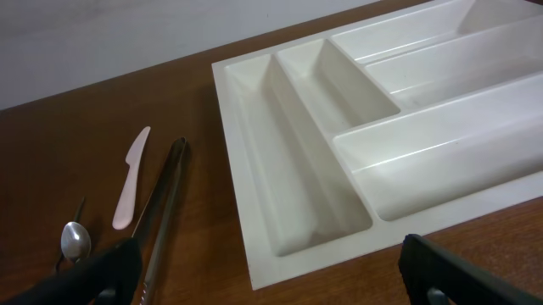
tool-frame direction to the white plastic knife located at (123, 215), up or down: Down.
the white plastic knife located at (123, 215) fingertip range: 25.5 centimeters.
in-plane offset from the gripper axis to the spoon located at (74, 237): 18.9 centimeters to the left, 11.5 centimeters down.
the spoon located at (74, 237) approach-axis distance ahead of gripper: 12.7 centimeters.
